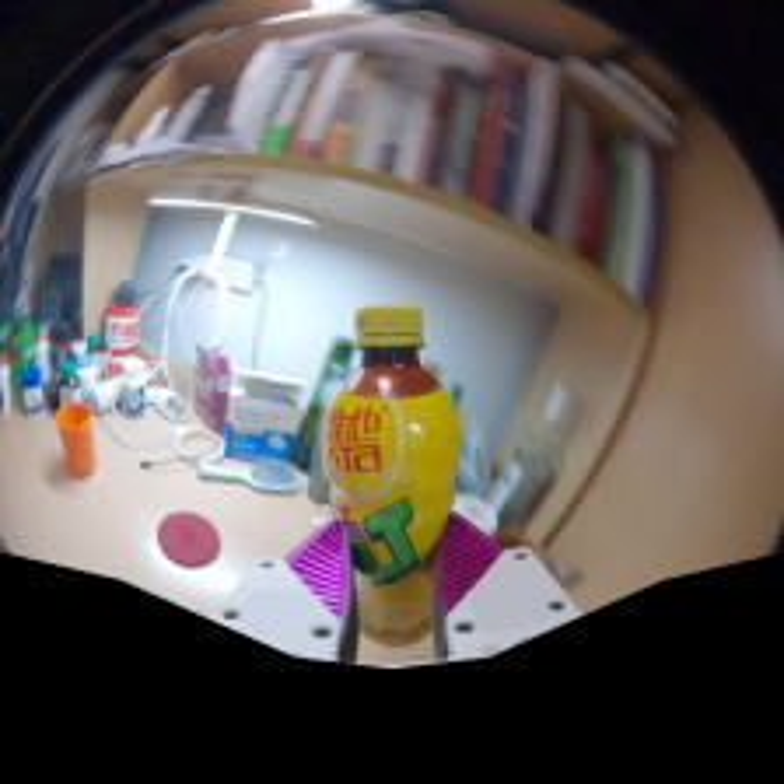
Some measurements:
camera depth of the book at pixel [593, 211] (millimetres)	301
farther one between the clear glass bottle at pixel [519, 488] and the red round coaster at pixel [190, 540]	clear glass bottle
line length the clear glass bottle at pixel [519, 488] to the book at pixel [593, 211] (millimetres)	432
